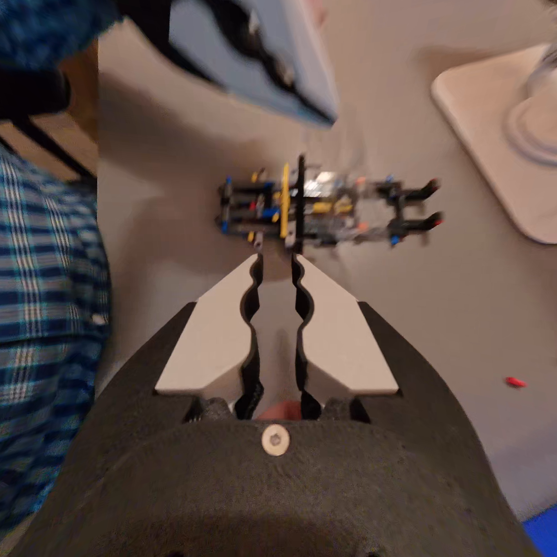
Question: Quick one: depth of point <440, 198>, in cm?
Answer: Point <440, 198> sits about 23.5 centimetres away.

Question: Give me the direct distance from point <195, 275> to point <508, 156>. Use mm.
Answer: 338 millimetres

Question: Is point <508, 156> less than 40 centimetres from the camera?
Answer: yes

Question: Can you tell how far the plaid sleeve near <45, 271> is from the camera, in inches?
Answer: Roughly 6.0 inches from the viewpoint.

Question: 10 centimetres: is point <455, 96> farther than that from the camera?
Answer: yes

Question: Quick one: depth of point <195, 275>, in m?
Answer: Depth: 0.224 metres.

